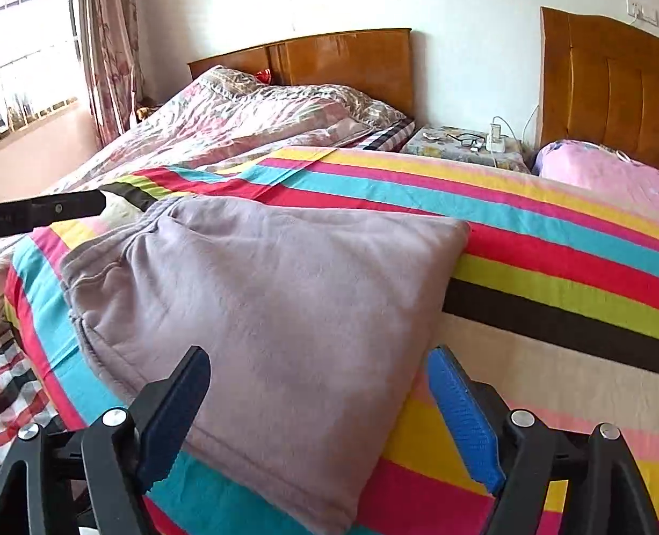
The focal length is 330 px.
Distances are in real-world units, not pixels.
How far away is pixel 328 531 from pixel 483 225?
33.5 cm

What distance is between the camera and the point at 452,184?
43.3 centimetres

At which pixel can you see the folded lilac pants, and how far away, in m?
[263,319], 0.203 m

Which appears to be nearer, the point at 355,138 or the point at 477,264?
the point at 477,264

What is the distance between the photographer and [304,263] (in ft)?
0.788

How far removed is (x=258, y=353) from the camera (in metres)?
0.183

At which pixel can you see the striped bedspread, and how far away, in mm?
(585, 287), 250 mm

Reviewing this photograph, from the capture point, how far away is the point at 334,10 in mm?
1305

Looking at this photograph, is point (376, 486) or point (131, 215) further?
point (131, 215)

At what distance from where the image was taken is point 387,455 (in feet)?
0.556

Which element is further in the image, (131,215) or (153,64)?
(153,64)

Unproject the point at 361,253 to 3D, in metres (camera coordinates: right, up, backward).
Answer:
(0.023, 0.010, -0.244)

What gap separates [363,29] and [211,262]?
5.123 ft

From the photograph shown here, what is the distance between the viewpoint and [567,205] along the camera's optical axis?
36.8 centimetres

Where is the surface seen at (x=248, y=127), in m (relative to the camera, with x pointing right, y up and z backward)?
(-0.363, 0.635, -1.380)

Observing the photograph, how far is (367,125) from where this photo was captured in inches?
51.74

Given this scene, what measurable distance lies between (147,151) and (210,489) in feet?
5.363

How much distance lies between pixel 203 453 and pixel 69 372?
200 mm

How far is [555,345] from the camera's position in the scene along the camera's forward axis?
0.209 metres
